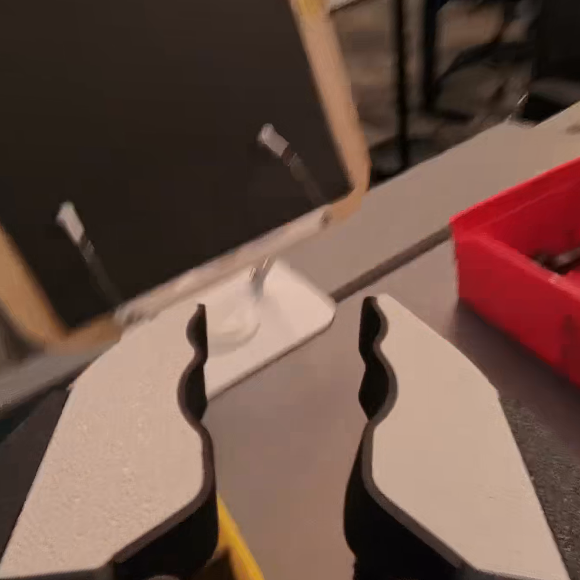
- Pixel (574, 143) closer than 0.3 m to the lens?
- Nope
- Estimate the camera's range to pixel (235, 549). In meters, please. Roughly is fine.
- 0.26 m
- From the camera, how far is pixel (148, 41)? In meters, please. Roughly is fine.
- 0.37 m
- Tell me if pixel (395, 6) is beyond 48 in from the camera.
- Yep
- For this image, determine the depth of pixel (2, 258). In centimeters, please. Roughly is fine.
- 34 cm
